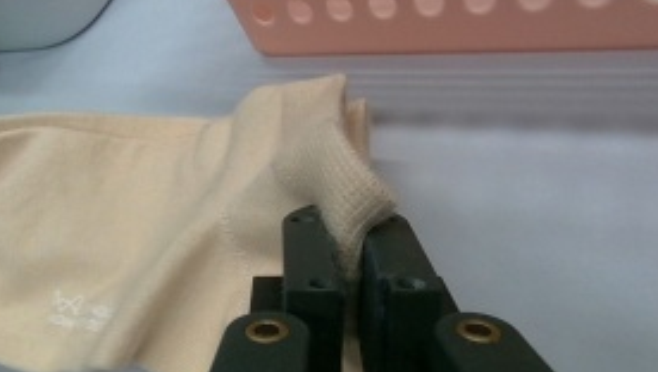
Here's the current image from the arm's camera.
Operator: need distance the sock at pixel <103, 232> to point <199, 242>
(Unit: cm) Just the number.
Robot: 4.9
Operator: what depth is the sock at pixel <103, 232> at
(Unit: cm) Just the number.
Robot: 16.0
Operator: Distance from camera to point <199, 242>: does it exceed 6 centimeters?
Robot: yes
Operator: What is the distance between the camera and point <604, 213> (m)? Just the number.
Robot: 0.132
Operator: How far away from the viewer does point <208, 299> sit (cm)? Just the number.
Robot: 12.5
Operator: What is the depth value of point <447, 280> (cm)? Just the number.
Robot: 13.3
